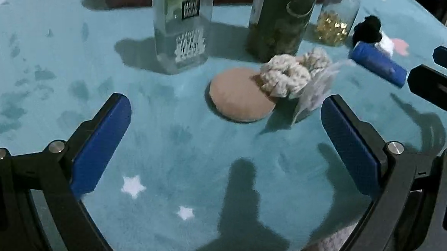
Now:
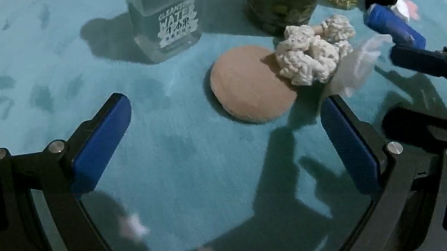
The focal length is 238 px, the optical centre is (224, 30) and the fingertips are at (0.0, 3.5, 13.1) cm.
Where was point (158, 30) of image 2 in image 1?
[174, 49]
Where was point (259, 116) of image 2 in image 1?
[243, 118]
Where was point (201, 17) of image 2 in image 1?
[208, 43]
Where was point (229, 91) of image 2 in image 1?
[223, 98]
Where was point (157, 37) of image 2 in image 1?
[174, 53]
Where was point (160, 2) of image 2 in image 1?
[178, 28]
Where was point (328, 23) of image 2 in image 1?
[309, 54]
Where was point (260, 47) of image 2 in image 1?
[252, 69]
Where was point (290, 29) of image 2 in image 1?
[276, 56]
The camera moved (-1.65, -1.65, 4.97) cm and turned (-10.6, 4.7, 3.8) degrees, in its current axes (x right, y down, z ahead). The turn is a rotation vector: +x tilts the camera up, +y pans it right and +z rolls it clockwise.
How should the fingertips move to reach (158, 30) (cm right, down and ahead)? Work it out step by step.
Match in image 1: (174, 49)
Lens distortion: small
With the camera's turn undone = (174, 49) rotated by (10.6, -4.7, -3.8) degrees = (153, 9)
Parallax in y = 9 - 30 = -21 px
Pixels from centre = 9 - 30 = -21 px
Depth = (focal length · move down - pixels from centre · move ahead) / parallax = (238 · (-1.65) - (-21) · 4.97) / (-21) = (-392.7 - (-104.37)) / (-21) = -288.33 / (-21) = 13.7 cm
Right of the camera ≈ -4.0 cm
Down from the camera ≈ 0.1 cm
Offset = (right, down, depth) - fingertips = (-4.0, 0.1, 13.7) - (0.0, 3.5, 13.1) = (-4.0, -3.4, 0.6) cm
Between the fingers? no
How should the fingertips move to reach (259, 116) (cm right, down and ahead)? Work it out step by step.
Match in image 1: (243, 118)
Lens distortion: small
With the camera's turn undone = (243, 118) rotated by (10.6, -4.7, -3.8) degrees = (227, 70)
Parallax in y = 70 - 116 = -46 px
Pixels from centre = 70 - 30 = 40 px
Depth = (focal length · move down - pixels from centre · move ahead) / parallax = (238 · (-1.65) - 40 · 4.97) / (-46) = (-392.7 - 198.8) / (-46) = -591.5 / (-46) = 12.9 cm
Right of the camera ≈ 2.0 cm
Down from the camera ≈ 5.0 cm
Offset = (right, down, depth) - fingertips = (2.0, 5.0, 12.9) - (0.0, 3.5, 13.1) = (2.0, 1.5, -0.2) cm
Between the fingers? maybe
